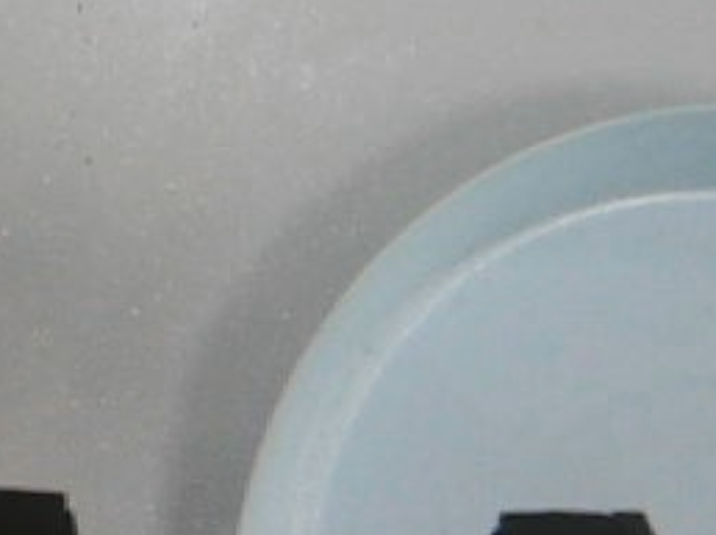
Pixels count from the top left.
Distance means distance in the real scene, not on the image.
The distance separating the spot at pixel (x=303, y=189) and the spot at pixel (x=265, y=516) is roughly 63 mm.
The depth of the spot at pixel (x=473, y=286) is 263 mm.
The direct distance between the spot at pixel (x=431, y=364) and the spot at pixel (x=681, y=134) works out to 65 mm.
